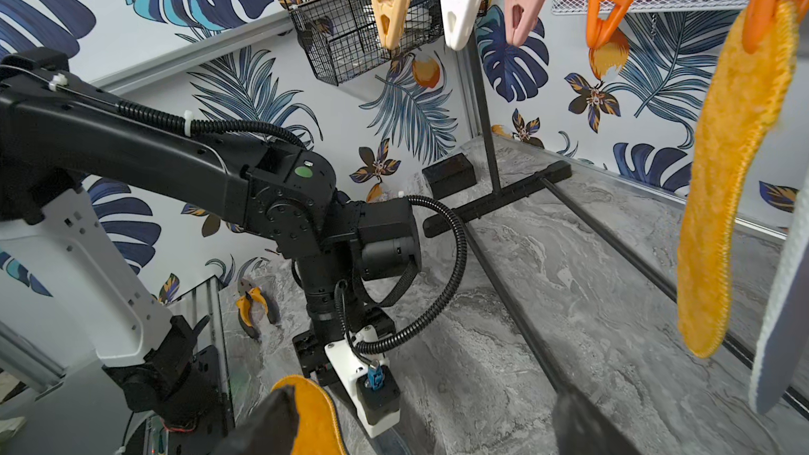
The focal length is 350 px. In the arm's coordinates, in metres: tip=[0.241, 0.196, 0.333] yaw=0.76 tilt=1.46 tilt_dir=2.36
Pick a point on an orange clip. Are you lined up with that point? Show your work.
Orange clip: pixel (762, 9)
Where the gripper would land, going straight down: below the image
Gap right in the image ≈ 0.152 m
Gap up in the image ≈ 0.112 m
Image right, in the arm's axes = (cos(yaw), sin(yaw)) = (cos(0.76), sin(0.76)) = (0.725, 0.689)
Image up, in the arm's axes = (-sin(yaw), cos(yaw)) = (-0.689, 0.725)
Move = gap right × image right + gap up × image up = 0.152 × (0.725, 0.689) + 0.112 × (-0.689, 0.725) = (0.033, 0.186) m
Goal = tip + move = (0.241, 0.196) + (0.033, 0.186) = (0.274, 0.382) m
Length of the move = √(0.033² + 0.186²) = 0.189 m
Lined up (within 0.02 m)? 0.189 ≥ 0.02, so no
